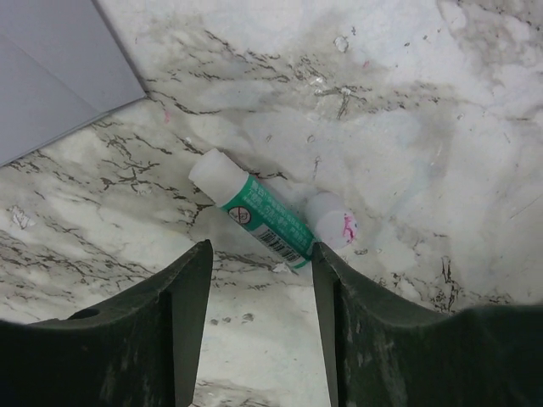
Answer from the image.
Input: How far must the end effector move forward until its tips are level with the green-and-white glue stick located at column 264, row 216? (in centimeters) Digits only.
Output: 0.6
